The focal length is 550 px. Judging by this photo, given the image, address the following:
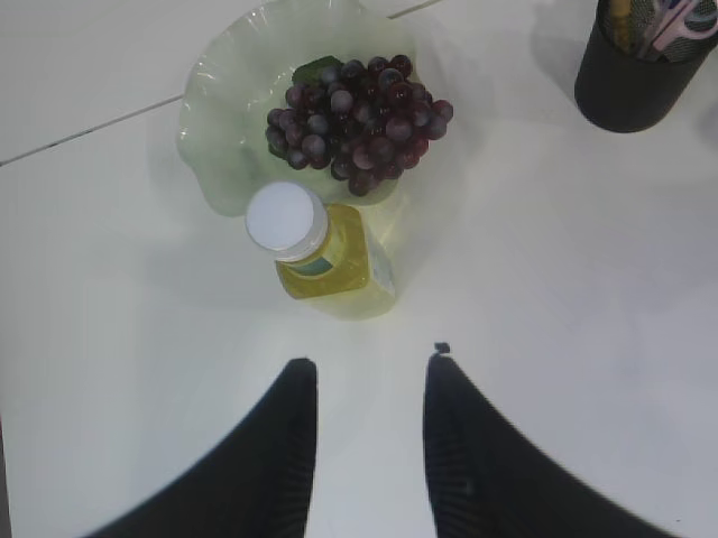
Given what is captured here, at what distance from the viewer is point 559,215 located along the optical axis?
454 mm

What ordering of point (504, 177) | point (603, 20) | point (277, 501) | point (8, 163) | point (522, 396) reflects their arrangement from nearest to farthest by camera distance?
point (277, 501), point (603, 20), point (522, 396), point (504, 177), point (8, 163)

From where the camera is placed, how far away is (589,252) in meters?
0.441

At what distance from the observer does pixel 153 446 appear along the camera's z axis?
48.1 centimetres

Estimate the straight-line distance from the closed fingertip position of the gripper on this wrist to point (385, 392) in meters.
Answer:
0.339

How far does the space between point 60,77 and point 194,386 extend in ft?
1.242

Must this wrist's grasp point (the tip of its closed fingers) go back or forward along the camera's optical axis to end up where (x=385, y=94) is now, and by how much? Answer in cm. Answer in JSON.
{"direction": "forward", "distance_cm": 29.4}

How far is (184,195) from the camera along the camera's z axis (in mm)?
538

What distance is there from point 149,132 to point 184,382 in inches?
10.08

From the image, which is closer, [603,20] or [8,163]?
[603,20]

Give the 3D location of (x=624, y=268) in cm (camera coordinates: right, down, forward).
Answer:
(20.6, 1.3, 43.2)

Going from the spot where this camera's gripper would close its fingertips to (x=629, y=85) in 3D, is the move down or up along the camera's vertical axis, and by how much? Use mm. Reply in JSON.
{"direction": "up", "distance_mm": 154}

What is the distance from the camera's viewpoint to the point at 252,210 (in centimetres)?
28.5

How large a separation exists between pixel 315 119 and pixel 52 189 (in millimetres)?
311

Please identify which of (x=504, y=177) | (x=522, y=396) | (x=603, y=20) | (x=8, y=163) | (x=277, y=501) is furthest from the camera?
(x=8, y=163)

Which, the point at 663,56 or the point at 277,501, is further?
the point at 663,56

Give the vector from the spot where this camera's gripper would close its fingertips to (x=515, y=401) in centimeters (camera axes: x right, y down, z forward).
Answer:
(11.6, 8.0, 30.5)

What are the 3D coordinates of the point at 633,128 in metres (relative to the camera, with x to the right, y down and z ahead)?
(0.222, -0.100, 0.452)

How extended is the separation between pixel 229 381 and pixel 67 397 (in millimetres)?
159

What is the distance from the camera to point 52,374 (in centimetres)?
52.0

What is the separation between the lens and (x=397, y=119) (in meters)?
0.398

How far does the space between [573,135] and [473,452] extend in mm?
440

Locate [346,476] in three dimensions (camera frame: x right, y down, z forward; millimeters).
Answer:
(-11, 179, 440)

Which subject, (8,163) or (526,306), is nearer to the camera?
(526,306)

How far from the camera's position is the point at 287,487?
0.082m

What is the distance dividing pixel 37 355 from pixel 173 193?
0.200 m

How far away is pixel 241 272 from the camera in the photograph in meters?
0.504
